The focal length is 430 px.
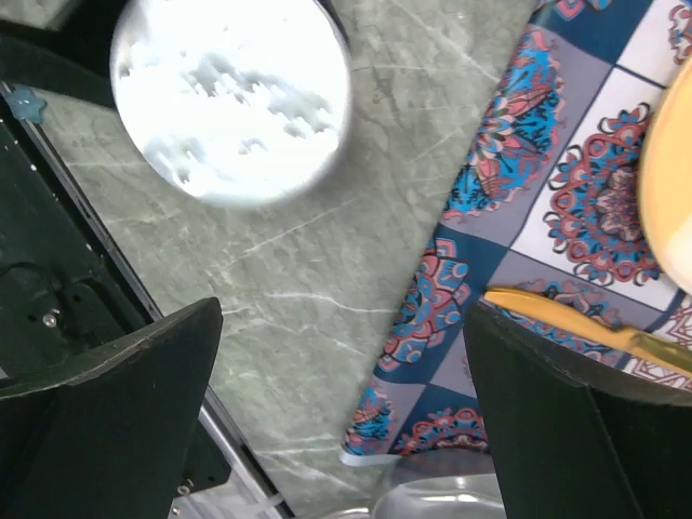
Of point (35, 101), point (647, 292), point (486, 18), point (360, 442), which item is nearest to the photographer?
point (486, 18)

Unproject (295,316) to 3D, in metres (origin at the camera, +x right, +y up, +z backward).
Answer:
(-0.041, -0.041, -0.298)

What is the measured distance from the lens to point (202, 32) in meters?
0.145

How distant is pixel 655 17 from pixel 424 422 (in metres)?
0.293

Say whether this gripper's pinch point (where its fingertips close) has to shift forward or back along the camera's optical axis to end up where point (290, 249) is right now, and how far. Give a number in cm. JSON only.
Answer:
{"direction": "forward", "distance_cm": 13.0}

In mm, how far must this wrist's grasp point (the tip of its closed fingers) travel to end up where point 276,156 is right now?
60

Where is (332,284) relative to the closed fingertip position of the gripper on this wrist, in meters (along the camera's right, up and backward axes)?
(-0.010, 0.000, -0.139)

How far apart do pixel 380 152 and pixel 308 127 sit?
109mm

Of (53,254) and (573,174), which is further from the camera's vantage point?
(53,254)

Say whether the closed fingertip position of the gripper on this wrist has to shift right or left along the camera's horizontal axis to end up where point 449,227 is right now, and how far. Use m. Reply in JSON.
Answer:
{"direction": "right", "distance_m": 0.063}

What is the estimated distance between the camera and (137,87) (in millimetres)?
151

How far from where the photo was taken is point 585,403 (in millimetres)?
70

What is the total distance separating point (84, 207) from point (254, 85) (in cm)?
19.1

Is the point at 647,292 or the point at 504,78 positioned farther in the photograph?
the point at 647,292

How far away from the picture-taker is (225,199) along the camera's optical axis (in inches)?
6.38

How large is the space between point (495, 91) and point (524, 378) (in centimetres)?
19.2

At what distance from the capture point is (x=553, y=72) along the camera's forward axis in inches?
8.87

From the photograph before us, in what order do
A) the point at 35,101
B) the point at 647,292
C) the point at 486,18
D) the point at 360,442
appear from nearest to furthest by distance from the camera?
the point at 486,18 < the point at 35,101 < the point at 647,292 < the point at 360,442

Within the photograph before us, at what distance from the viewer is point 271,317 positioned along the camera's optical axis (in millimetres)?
299

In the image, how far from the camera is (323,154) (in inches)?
6.02

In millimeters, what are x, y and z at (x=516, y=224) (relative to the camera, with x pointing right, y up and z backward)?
(100, 20, -262)

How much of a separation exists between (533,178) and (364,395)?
0.607 feet

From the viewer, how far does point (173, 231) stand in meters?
0.278

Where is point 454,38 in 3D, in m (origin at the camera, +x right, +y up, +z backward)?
(0.054, 0.119, -0.229)

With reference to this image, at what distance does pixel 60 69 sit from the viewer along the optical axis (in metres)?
0.164

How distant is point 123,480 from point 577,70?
266 millimetres

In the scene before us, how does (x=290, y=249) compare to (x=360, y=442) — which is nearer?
(x=290, y=249)
